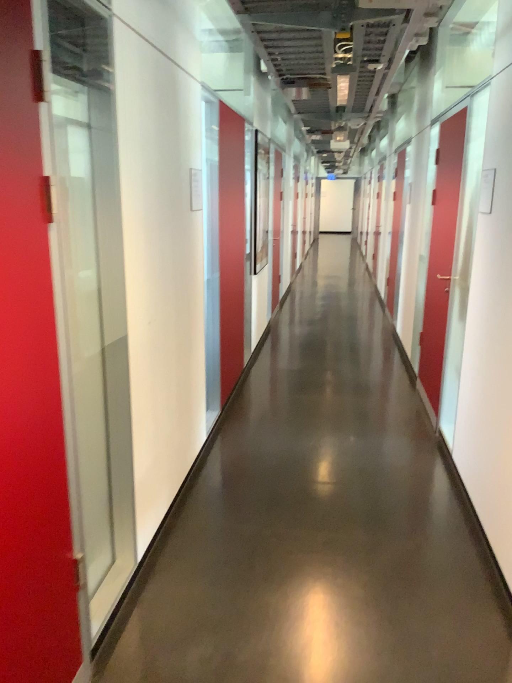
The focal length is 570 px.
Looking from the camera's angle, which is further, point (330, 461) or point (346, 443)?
point (346, 443)

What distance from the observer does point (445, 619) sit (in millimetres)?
2174

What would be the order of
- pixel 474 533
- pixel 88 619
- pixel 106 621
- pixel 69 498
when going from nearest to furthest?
pixel 69 498, pixel 88 619, pixel 106 621, pixel 474 533

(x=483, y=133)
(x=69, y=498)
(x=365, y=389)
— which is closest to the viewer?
(x=69, y=498)

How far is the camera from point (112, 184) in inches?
78.7

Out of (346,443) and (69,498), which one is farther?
(346,443)

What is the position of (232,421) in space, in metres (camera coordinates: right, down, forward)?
(-0.16, 0.62, 4.00)

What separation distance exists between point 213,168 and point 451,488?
233cm

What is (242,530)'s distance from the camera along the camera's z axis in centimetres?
272

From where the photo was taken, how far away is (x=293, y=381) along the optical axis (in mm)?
4871

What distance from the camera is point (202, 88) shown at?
3.22 meters

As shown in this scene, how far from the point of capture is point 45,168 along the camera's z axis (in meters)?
1.45

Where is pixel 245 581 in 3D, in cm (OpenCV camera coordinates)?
(-4, 103, 237)

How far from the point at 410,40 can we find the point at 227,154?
1356mm

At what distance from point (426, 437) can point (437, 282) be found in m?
1.08

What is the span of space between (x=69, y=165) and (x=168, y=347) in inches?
41.0

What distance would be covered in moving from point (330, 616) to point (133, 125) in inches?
77.7

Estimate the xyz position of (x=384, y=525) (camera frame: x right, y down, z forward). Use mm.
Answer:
(631, 936, 2770)

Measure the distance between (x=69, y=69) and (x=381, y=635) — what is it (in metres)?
2.24

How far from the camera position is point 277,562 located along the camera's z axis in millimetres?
2488

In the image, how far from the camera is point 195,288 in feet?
10.1

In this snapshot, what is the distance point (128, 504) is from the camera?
2.29m

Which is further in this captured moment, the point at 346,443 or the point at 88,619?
the point at 346,443
